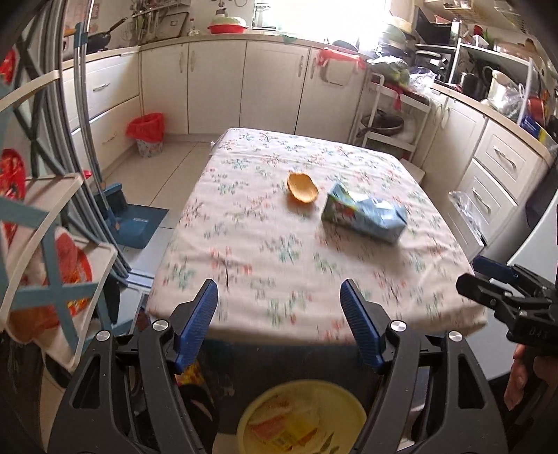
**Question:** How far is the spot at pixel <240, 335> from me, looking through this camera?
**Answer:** Approx. 18.3 cm.

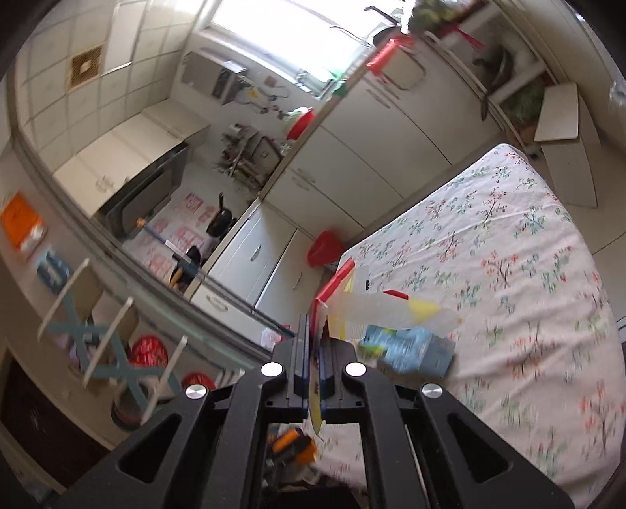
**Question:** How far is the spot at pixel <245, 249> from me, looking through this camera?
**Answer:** Approx. 149.2 cm.

